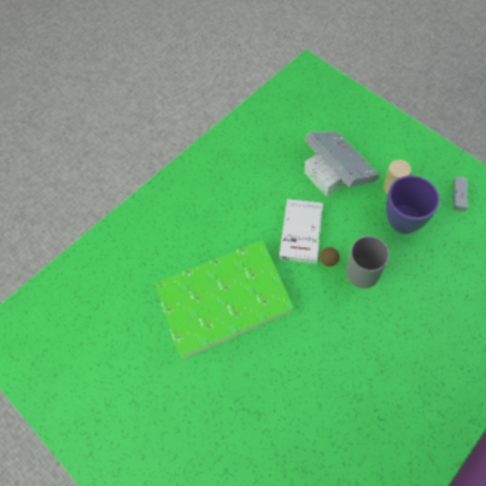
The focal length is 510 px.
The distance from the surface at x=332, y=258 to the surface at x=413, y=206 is 22 centimeters.
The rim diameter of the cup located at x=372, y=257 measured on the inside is 7 centimeters.
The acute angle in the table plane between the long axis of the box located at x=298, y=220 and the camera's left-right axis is 81 degrees.
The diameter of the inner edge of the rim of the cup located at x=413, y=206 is 9 centimeters.
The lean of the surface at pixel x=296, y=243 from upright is 90 degrees.
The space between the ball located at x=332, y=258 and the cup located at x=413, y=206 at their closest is 12 centimeters.
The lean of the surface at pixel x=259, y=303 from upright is 90 degrees.
